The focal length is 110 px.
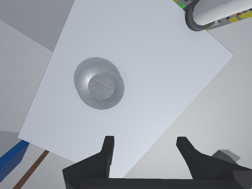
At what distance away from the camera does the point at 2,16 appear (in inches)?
42.04

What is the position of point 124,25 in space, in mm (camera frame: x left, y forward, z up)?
(4, 339, 212)

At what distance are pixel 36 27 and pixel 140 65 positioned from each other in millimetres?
1318

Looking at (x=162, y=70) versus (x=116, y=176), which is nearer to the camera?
(x=162, y=70)

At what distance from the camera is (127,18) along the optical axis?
333mm

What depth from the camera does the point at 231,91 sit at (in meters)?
1.35

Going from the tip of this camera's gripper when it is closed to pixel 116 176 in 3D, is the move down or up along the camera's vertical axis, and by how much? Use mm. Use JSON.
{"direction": "down", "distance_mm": 366}

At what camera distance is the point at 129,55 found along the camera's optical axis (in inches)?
14.44

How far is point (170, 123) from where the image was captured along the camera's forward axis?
45.6cm

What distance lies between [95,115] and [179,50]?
383 millimetres

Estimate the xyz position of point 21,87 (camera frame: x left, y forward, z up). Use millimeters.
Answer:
(1234, 1296, 84)

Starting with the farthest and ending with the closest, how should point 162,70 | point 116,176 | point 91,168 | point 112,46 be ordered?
point 116,176 → point 162,70 → point 112,46 → point 91,168

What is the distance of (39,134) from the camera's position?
464 mm

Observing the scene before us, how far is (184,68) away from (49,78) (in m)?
0.47

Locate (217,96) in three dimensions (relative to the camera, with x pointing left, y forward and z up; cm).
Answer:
(-114.6, 137.2, -2.8)

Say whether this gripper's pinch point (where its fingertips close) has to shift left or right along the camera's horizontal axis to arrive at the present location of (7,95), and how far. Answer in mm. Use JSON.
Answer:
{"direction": "left", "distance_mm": 1443}

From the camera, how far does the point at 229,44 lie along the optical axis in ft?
3.86

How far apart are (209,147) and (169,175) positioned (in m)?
0.78

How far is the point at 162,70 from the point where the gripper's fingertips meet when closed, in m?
0.32

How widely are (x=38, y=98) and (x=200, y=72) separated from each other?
59.9 centimetres

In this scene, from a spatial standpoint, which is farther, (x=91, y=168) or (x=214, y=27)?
(x=214, y=27)

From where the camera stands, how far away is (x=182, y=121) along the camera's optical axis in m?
1.48

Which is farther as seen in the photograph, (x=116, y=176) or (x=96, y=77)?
(x=116, y=176)

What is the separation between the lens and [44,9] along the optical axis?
3.461 ft

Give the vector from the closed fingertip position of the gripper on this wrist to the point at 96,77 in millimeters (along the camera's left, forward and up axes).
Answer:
(124, 276, 105)

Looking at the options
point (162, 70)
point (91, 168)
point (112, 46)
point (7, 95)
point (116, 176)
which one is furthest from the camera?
point (7, 95)

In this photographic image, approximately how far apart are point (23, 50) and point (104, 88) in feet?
4.41
